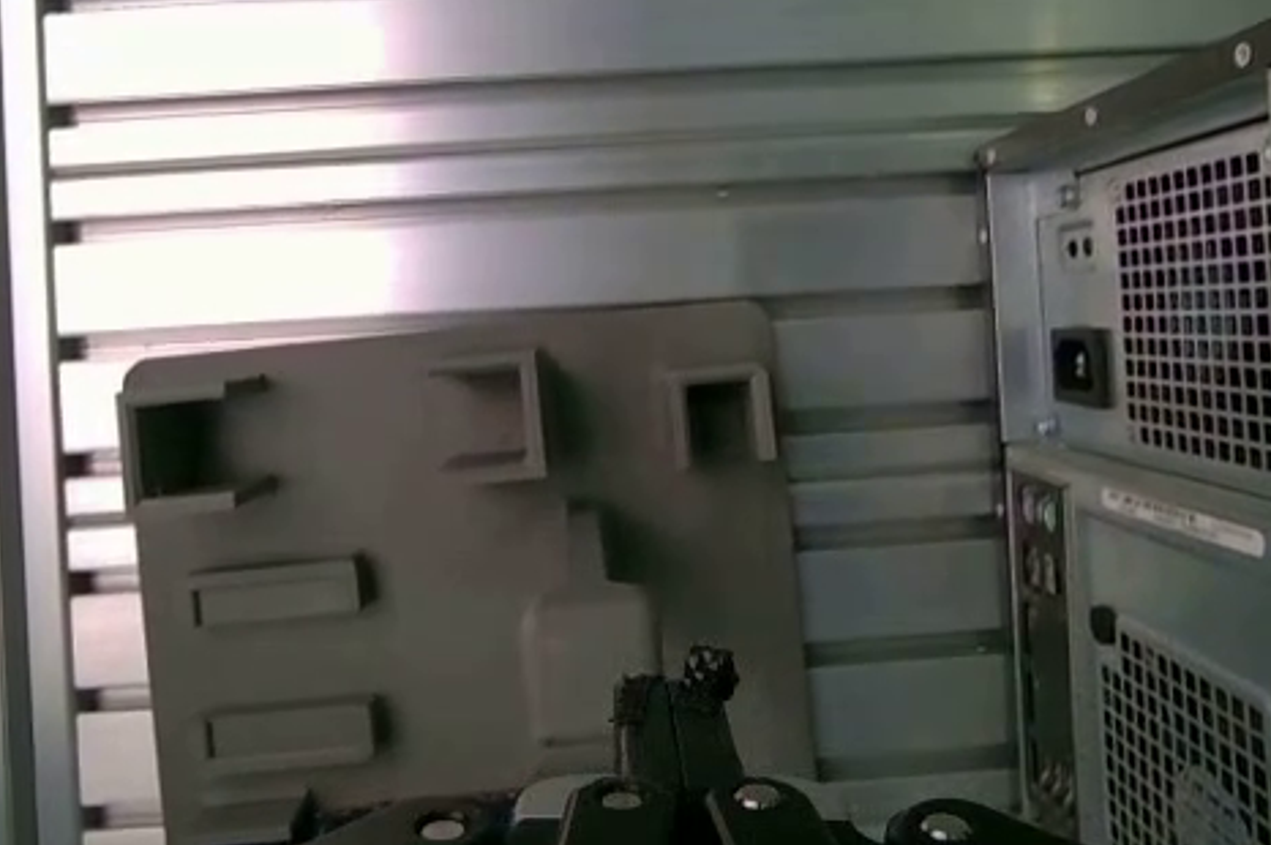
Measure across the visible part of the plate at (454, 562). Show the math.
True size ~ 21.7 cm
Edge pixels: (147, 631), (793, 551)
Apparent size = sqrt((793 - 147)**2 + (631 - 551)**2) = 651 px
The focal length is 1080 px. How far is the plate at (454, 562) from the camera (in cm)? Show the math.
Depth = focal length * true size / apparent size = 1080 * 21.7 / 651 = 36.0 cm
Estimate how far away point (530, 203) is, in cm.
37.1
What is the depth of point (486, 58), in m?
0.371
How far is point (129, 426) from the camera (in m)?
0.320
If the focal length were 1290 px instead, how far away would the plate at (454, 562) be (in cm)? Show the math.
Depth = focal length * true size / apparent size = 1290 * 21.7 / 651 = 43.0 cm
